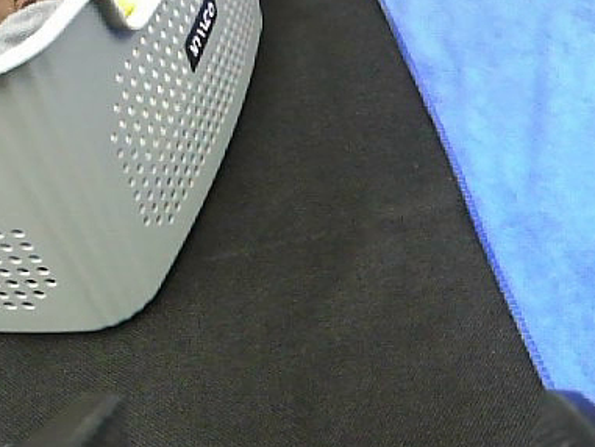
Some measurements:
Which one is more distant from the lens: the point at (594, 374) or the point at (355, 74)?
The point at (355, 74) is farther.

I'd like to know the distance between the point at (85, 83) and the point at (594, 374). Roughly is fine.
286 mm

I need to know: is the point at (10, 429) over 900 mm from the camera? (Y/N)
N

